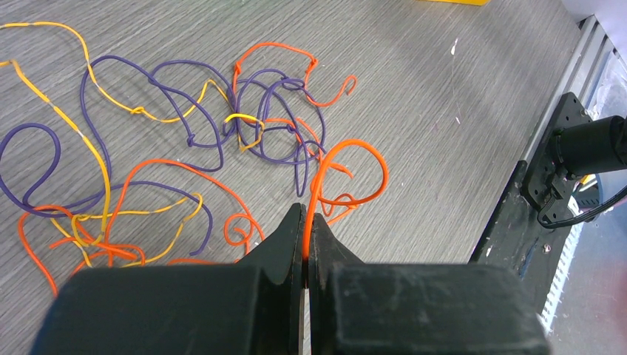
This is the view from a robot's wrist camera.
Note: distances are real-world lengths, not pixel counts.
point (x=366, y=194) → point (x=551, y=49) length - 406 mm
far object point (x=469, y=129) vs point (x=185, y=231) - Point (x=469, y=129)
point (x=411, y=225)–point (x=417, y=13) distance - 229 mm
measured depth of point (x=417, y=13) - 345 mm
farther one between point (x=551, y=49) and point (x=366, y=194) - Point (x=551, y=49)
